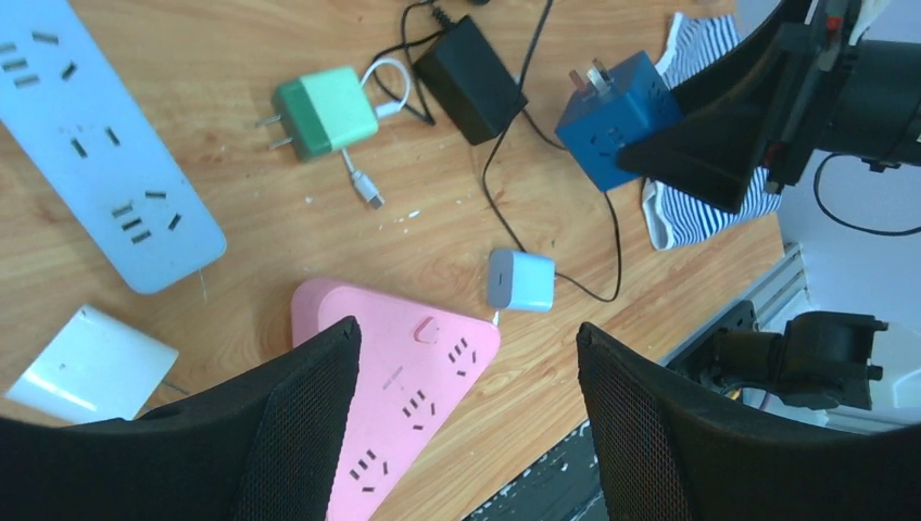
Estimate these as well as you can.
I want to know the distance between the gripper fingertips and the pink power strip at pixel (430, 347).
0.128 m
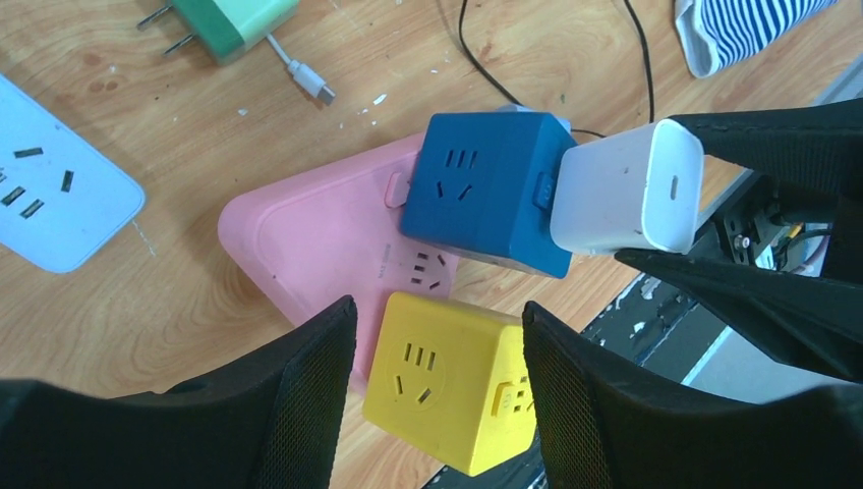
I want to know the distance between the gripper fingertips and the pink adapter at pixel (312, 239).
0.058 m
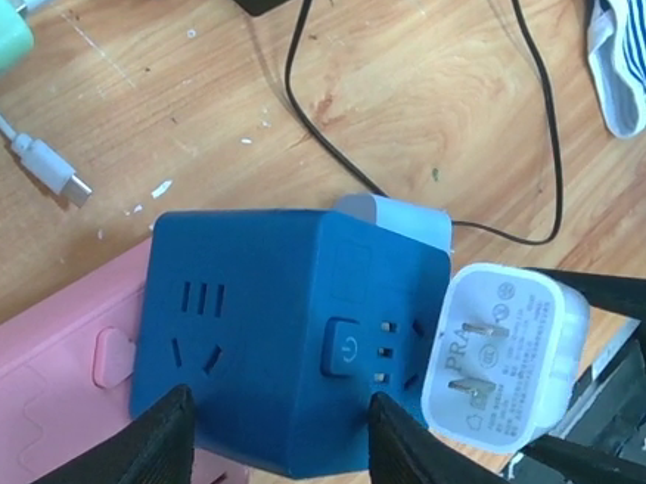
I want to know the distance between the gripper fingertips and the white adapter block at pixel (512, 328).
0.056 m
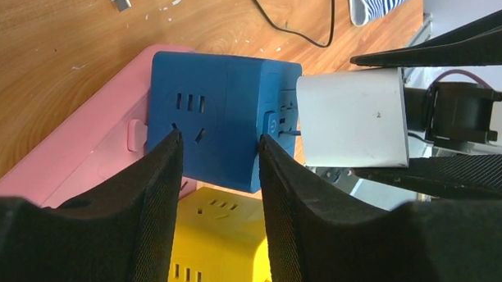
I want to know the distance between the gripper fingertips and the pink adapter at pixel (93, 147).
0.055 m
